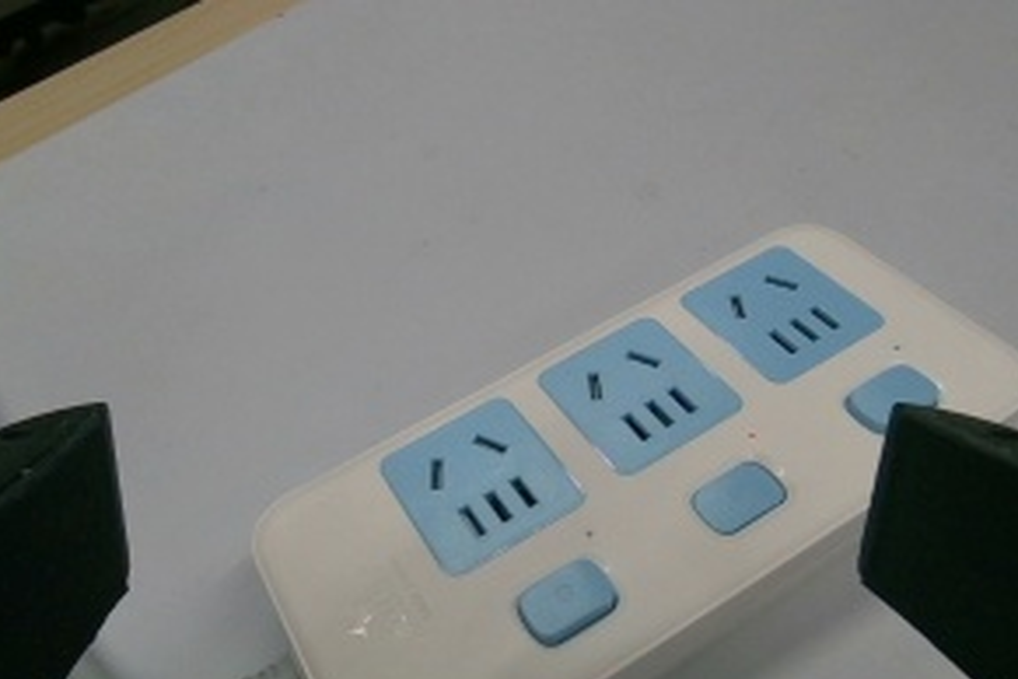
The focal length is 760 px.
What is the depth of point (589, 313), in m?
0.226
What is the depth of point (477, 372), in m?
0.220
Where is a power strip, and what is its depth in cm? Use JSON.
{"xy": [641, 509], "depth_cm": 15.6}
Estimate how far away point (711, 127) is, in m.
0.264
